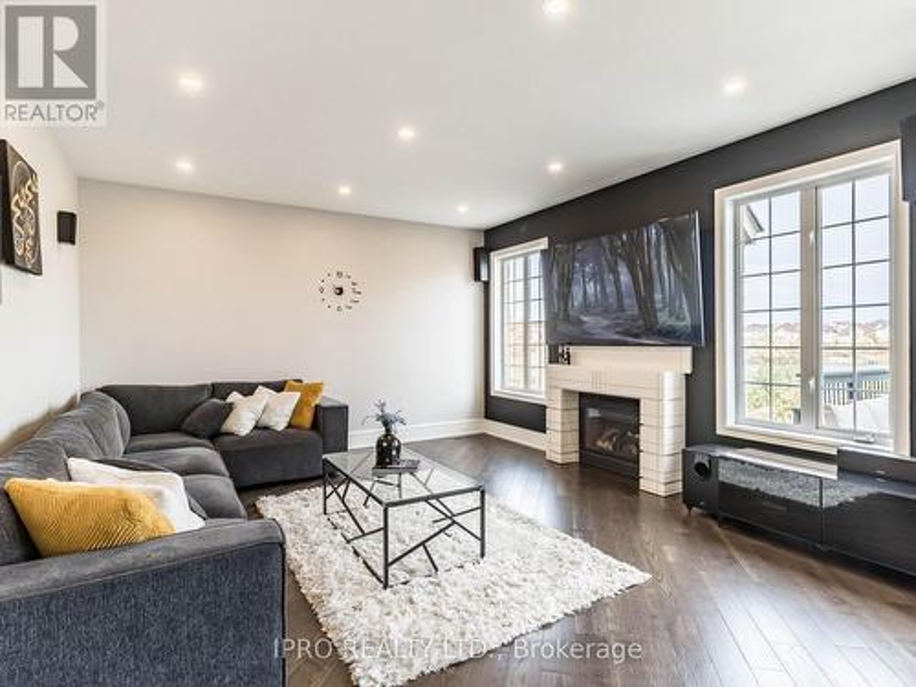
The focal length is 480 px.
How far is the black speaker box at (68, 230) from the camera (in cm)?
361.5
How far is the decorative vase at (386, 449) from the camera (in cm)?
308.2
